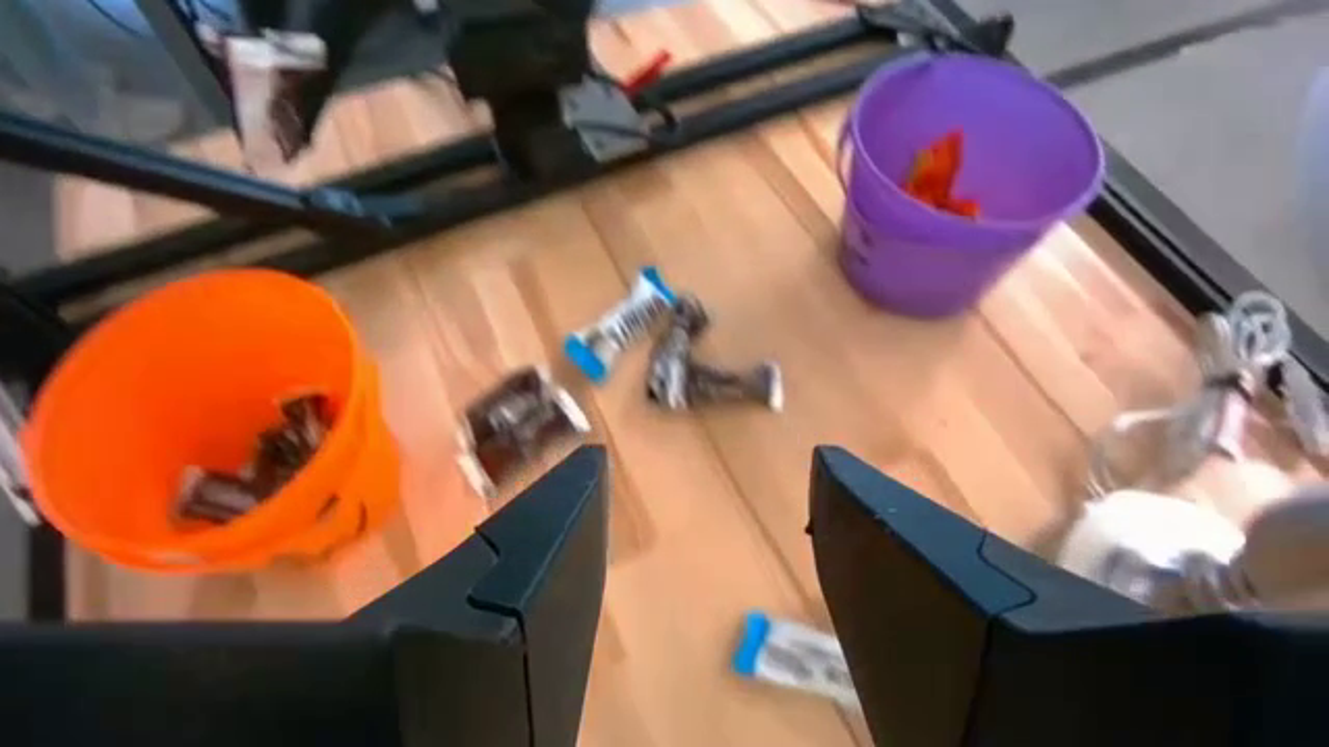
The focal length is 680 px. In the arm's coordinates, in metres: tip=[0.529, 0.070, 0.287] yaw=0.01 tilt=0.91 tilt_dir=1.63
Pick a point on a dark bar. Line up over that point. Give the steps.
Dark bar: pixel (663, 343)
Where the gripper would land: (714, 689)
Offset right in the image ≈ -0.025 m
Offset up in the image ≈ 0.202 m
Image right, in the arm's axes = (cos(yaw), sin(yaw)) = (cos(0.01), sin(0.01)) = (1.000, 0.010)
Image up, in the arm's axes = (-sin(yaw), cos(yaw)) = (-0.010, 1.000)
Move = offset right * image right + offset up * image up = -0.025 * (1.000, 0.010) + 0.202 * (-0.010, 1.000) = (-0.027, 0.202) m
Target = tip + move = (0.529, 0.070) + (-0.027, 0.202) = (0.502, 0.272) m
Length of the move = sqrt((-0.027)^2 + 0.202^2) = 0.204 m
Lined up to begin with (within 0.02 m)? 0.204 >= 0.02, so no
